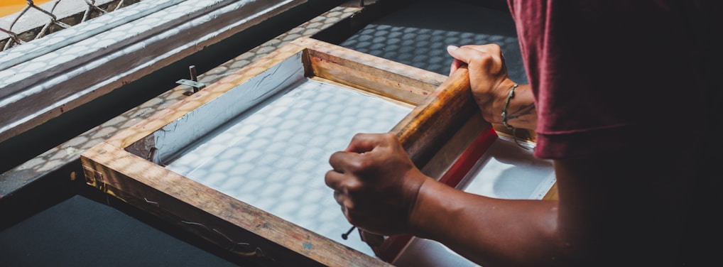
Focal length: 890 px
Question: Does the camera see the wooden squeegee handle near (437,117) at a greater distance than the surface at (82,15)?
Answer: no

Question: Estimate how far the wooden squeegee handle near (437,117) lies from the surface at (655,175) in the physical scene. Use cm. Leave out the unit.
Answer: 41.6

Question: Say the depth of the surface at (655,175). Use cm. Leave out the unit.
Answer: 85.1

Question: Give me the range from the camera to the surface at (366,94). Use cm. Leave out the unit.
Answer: 141.5

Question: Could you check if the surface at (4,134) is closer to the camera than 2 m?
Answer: yes

